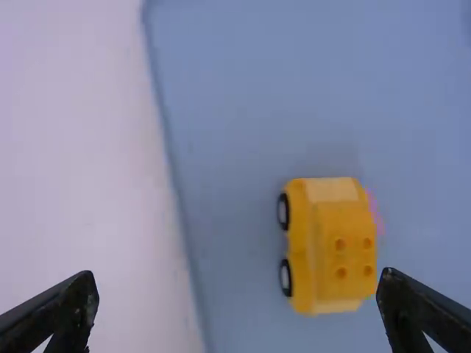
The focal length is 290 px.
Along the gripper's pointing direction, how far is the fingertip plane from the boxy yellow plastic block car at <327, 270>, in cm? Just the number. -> 6.2
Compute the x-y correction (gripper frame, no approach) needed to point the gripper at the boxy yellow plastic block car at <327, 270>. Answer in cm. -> right by 5.4, down by 5.2
